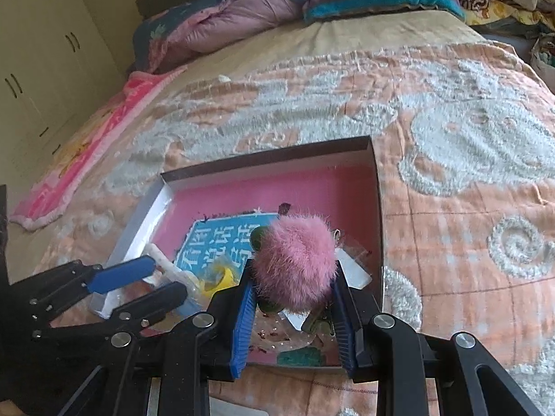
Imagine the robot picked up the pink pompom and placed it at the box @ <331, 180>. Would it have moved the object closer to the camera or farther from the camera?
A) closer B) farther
B) farther
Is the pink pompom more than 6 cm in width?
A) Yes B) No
B) No
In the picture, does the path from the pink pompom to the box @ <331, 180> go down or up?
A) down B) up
B) up
